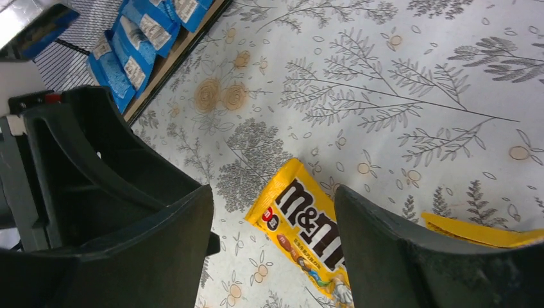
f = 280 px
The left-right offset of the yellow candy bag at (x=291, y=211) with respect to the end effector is 1.3cm to the right.
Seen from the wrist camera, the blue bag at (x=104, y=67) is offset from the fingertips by 21.8cm to the left.
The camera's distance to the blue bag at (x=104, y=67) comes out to 35.4cm.
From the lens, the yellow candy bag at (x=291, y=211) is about 20.3cm away.
